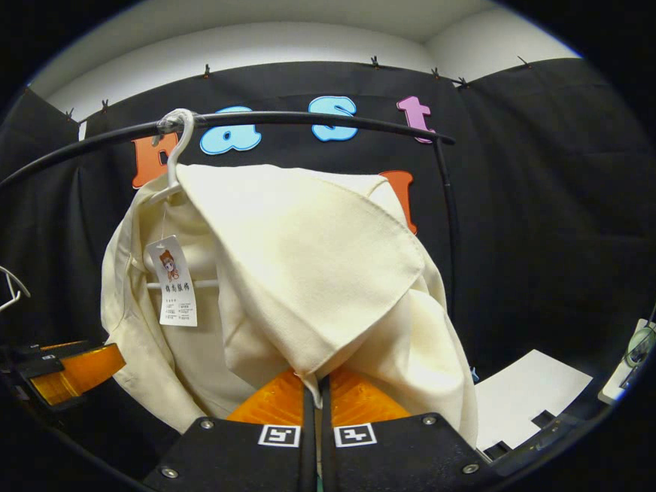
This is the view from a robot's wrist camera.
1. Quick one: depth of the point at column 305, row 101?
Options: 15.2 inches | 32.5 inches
32.5 inches
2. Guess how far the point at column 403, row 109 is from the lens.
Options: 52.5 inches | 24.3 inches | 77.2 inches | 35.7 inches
35.7 inches
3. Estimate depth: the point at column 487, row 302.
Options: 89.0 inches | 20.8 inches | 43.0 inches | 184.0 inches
43.0 inches
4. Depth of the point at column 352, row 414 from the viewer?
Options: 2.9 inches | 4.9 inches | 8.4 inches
2.9 inches
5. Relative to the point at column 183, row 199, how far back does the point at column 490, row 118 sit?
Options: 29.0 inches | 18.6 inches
29.0 inches
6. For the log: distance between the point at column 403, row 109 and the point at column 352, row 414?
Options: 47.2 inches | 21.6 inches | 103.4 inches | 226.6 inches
47.2 inches
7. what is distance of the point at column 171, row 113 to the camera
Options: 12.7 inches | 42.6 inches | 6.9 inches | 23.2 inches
6.9 inches
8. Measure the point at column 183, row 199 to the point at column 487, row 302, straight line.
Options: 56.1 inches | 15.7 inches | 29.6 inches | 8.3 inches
56.1 inches
